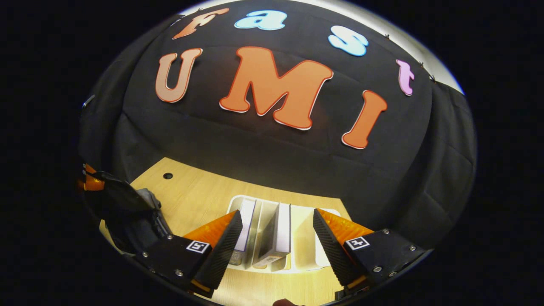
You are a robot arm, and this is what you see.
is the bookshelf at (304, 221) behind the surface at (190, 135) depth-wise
no
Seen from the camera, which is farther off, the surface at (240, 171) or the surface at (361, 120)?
the surface at (240, 171)
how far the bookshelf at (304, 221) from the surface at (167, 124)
~79.0 cm
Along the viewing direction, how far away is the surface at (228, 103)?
~47.5 cm
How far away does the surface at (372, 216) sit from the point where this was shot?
~85.6 cm
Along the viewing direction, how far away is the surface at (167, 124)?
~53.1 cm
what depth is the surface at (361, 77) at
~37.9 cm
